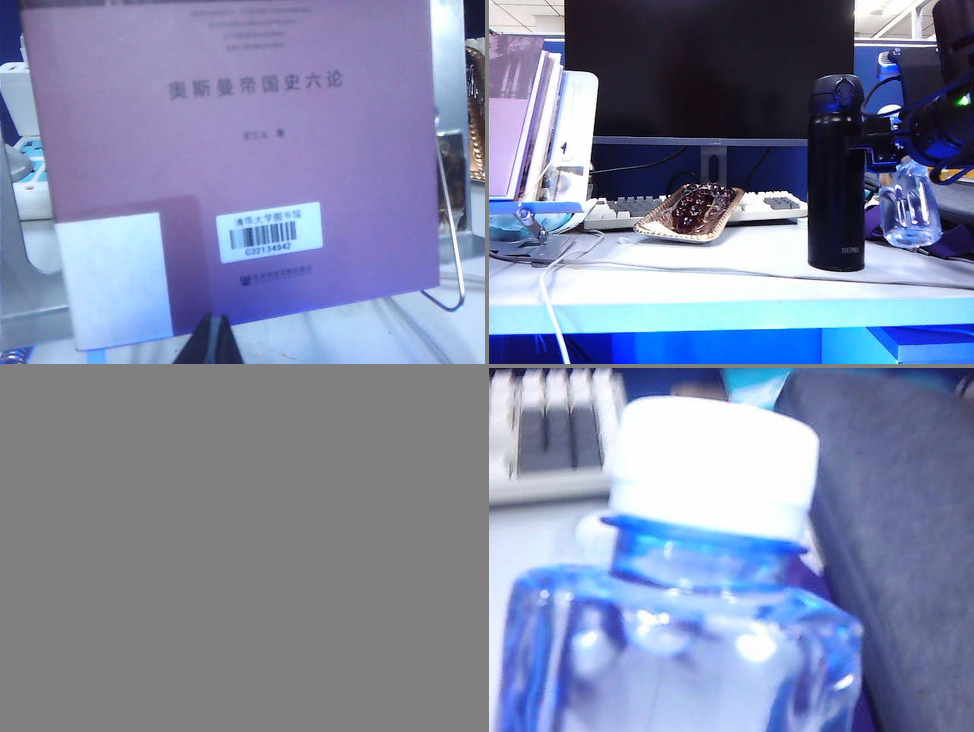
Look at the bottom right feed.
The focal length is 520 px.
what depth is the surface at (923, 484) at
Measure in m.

0.276 m

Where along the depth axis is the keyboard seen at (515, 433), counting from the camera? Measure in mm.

402 mm

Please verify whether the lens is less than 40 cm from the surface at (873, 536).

Yes

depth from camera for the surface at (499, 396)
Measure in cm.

42.5 cm

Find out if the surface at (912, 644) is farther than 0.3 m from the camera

No

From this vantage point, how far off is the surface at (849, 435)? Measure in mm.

303 mm

